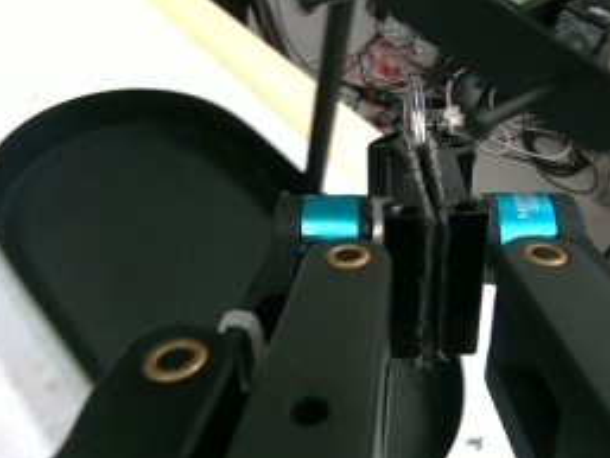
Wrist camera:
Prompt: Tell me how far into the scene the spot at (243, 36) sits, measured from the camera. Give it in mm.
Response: Approx. 470 millimeters

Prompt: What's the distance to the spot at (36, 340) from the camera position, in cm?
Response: Approx. 26.8 centimeters

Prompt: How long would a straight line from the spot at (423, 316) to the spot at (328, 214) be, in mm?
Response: Approx. 26 millimeters

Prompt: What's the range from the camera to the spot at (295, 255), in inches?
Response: Approx. 3.6 inches

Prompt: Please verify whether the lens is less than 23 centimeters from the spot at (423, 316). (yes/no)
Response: Yes

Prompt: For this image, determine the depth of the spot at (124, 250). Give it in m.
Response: Approx. 0.304 meters

